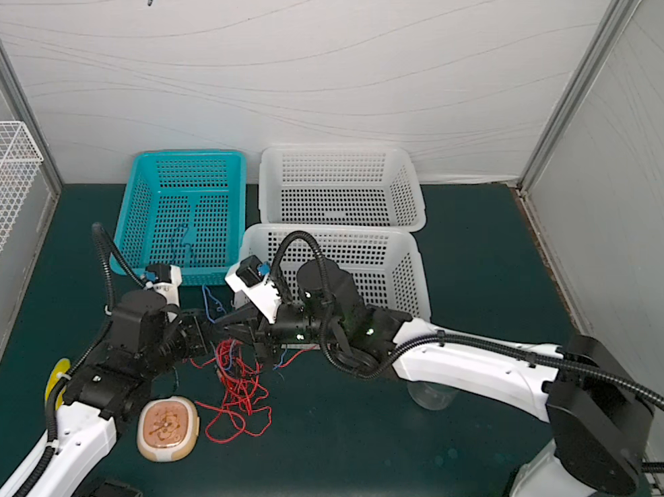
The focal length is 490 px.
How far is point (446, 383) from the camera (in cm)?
58.2
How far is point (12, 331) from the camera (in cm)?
97.9
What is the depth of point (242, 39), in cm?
94.8
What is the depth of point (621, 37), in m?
0.950
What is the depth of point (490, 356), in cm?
52.4
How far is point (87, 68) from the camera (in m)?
1.048
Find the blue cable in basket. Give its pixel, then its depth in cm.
(198, 237), 113.4 cm
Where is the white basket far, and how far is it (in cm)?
(370, 187), 123.3 cm
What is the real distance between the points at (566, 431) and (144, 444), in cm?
63.3
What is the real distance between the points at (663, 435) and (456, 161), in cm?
65.8
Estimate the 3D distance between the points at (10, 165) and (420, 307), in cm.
72.8
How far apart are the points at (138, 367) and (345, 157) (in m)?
0.772
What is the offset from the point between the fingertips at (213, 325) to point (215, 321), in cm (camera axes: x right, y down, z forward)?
0.4, -0.8, -1.0
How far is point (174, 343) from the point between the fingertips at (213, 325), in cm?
7.1
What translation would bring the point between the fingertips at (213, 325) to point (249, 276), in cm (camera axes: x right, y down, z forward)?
5.8, -8.2, -8.5
